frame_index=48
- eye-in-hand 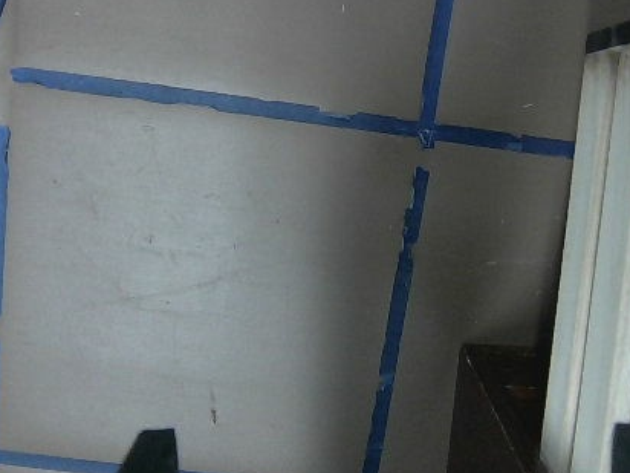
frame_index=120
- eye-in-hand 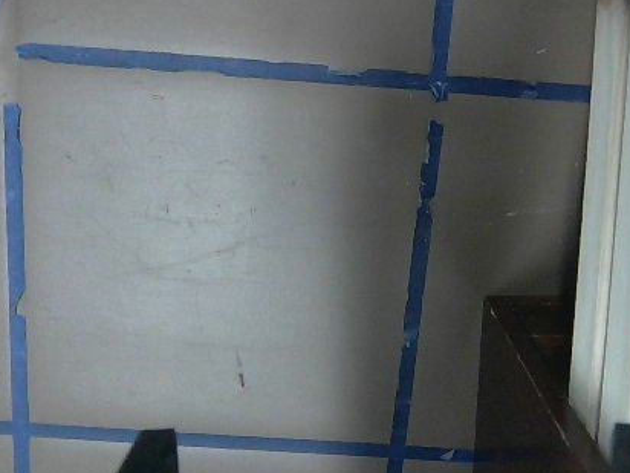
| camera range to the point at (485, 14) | 0.382m |
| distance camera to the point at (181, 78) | 0.396m |
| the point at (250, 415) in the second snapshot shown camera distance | 0.459m |
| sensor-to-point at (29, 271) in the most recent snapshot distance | 0.433m |
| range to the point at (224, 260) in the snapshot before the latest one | 0.424m |
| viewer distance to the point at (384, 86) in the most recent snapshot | 0.395m |
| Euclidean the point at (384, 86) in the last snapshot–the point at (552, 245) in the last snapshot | 0.140m |
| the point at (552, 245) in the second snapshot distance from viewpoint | 0.422m |
